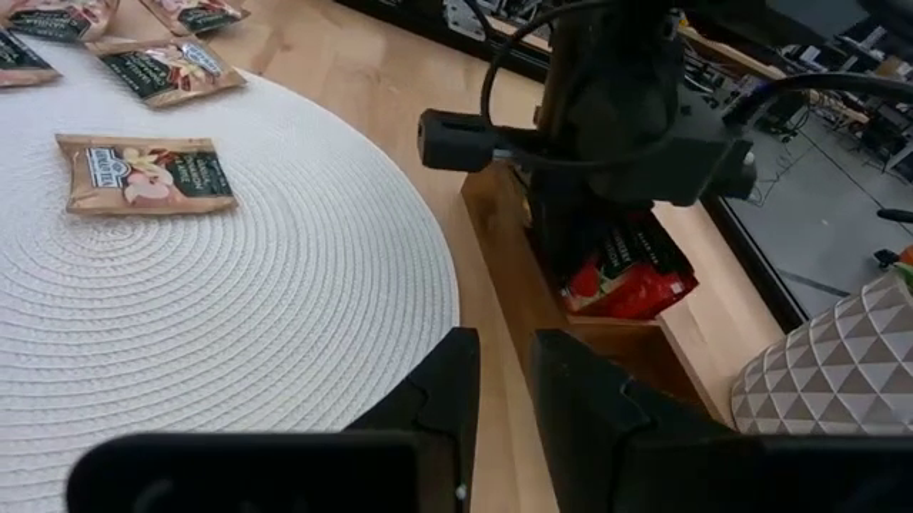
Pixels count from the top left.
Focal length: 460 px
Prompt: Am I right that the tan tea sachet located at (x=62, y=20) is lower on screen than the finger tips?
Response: No

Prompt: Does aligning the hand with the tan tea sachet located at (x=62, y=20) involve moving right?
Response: No

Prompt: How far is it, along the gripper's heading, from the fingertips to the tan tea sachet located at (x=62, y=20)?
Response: About 25cm

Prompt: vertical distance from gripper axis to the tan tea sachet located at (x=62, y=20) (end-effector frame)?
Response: 10cm up

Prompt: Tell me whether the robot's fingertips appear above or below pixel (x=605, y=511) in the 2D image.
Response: Above

